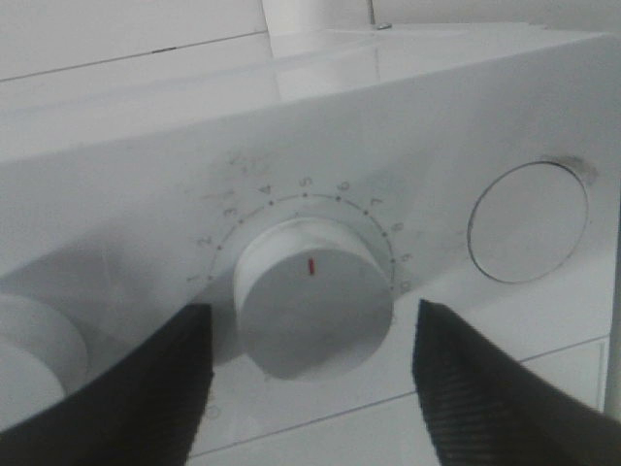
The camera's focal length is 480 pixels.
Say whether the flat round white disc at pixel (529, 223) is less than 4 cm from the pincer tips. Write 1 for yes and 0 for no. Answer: 0
